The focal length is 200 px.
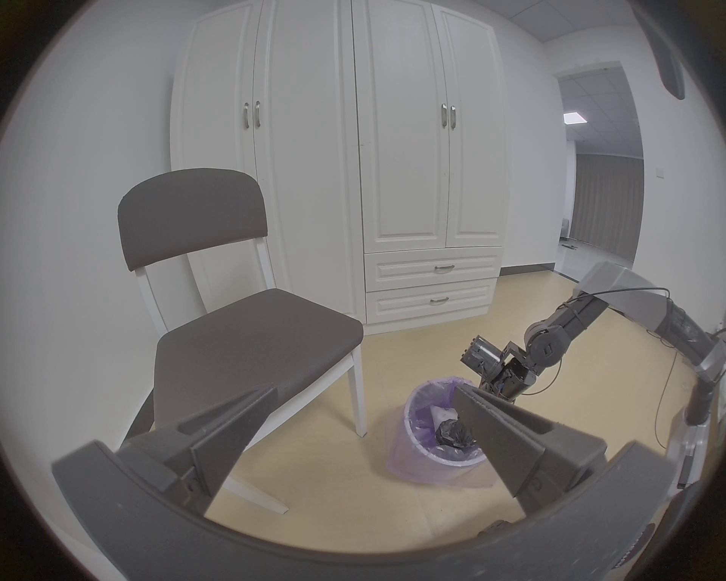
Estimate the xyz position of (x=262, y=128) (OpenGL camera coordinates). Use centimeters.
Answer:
(-37.6, 61.5, -55.1)

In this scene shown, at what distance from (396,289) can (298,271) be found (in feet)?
1.51

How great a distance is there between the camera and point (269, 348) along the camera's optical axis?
315mm

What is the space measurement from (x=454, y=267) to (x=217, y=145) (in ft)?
3.88

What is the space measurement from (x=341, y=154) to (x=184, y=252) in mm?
622

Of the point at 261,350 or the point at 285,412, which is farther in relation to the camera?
the point at 261,350

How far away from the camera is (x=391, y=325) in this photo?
104.0 centimetres

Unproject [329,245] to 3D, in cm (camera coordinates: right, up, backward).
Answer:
(-13.5, 19.3, -79.9)

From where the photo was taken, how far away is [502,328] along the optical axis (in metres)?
0.99

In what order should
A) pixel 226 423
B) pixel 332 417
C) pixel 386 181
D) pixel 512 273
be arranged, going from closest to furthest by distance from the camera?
pixel 226 423, pixel 332 417, pixel 386 181, pixel 512 273

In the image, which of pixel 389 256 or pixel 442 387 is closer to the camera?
pixel 442 387

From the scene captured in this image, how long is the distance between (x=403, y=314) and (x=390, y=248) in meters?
0.36

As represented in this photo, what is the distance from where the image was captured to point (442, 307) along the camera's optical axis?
1.04 m

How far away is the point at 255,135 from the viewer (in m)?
0.56

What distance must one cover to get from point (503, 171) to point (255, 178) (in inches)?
44.92

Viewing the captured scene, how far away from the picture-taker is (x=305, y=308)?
1.448 feet

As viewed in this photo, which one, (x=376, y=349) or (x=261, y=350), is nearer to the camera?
(x=261, y=350)

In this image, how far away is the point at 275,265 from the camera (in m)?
0.79

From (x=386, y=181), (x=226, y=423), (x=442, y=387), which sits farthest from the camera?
(x=386, y=181)

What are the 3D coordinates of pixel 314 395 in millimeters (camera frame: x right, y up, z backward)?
(-85, -183, -318)

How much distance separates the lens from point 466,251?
0.91 m

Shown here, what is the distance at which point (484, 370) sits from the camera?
0.931ft

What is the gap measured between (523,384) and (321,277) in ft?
2.56
